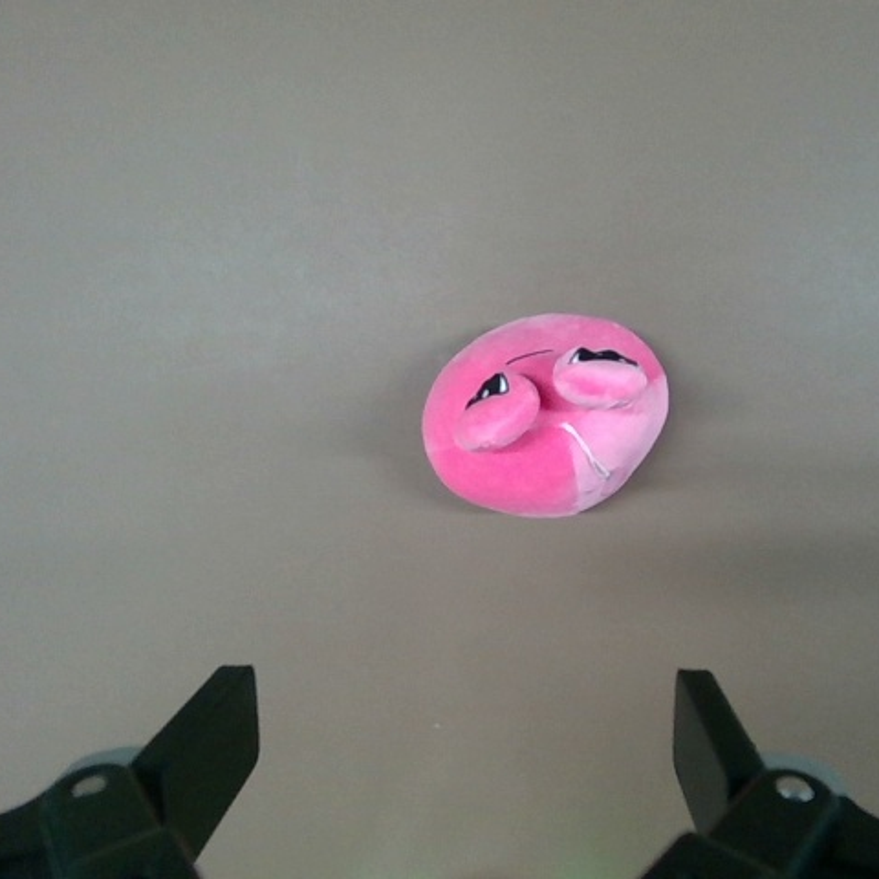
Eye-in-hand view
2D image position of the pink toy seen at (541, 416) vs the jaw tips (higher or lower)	Higher
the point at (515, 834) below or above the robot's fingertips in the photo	Below
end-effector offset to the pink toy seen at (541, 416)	Right: 28 mm, up: 56 mm and forward: 306 mm
